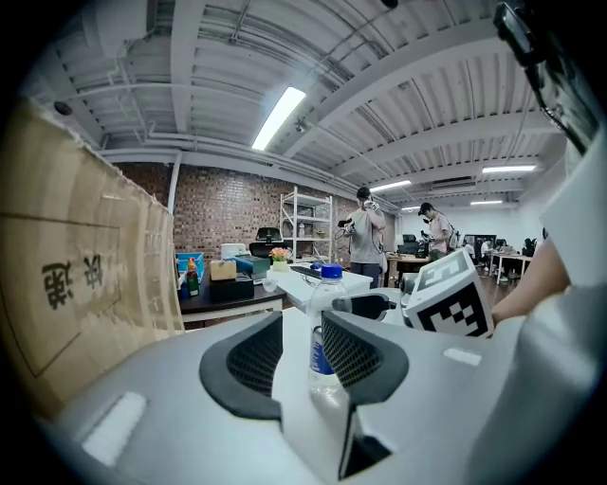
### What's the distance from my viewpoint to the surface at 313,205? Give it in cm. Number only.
338.7

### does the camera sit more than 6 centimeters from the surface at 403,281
Yep

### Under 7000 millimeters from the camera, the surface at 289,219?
Yep

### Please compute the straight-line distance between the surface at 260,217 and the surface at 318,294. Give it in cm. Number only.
289.7

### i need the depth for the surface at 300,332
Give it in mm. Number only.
382

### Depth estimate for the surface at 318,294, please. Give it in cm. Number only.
18.4

